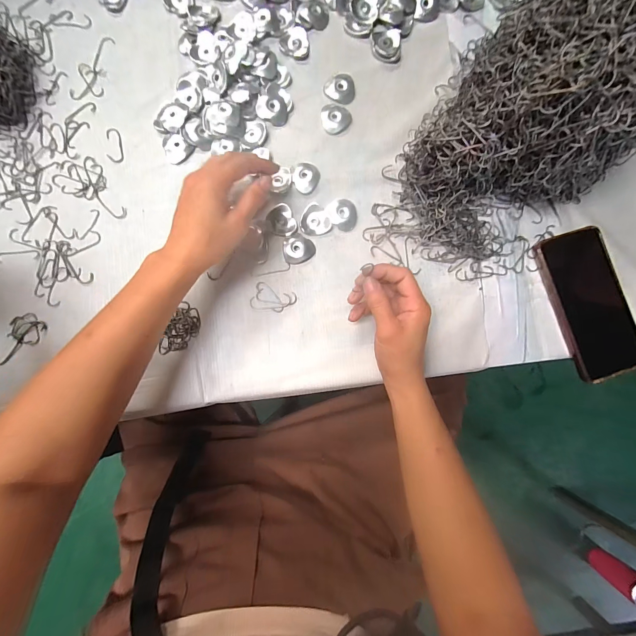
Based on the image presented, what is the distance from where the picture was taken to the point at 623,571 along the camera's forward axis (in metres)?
1.006

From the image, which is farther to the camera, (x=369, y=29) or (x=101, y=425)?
(x=369, y=29)

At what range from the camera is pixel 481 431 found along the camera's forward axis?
113.4cm

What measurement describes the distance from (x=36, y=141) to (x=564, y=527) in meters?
1.707

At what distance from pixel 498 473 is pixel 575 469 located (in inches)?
13.47

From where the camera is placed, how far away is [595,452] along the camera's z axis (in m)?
1.212

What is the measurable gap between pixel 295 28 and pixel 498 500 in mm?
1377

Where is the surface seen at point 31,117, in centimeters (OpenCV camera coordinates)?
(-33.2, -23.2, 36.8)

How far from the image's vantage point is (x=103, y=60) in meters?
0.379

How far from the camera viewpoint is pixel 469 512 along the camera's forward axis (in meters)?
0.278

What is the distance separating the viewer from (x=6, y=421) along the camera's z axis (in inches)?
8.85

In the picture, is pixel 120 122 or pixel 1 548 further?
pixel 120 122

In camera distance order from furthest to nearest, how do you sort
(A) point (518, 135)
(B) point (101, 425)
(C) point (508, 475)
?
1. (C) point (508, 475)
2. (A) point (518, 135)
3. (B) point (101, 425)

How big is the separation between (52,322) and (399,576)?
0.496 m

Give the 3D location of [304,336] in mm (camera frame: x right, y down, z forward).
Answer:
(-15, 21, 361)

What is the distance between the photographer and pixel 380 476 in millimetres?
433

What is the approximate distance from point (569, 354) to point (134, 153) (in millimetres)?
555

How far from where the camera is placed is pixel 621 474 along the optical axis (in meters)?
1.224

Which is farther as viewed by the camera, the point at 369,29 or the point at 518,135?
the point at 369,29

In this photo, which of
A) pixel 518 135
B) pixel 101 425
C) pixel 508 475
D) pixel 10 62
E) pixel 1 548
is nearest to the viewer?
pixel 1 548

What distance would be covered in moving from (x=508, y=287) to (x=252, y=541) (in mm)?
400

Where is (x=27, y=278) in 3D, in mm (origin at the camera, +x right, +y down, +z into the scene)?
(-323, -44, 352)

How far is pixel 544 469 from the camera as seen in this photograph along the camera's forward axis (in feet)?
3.766
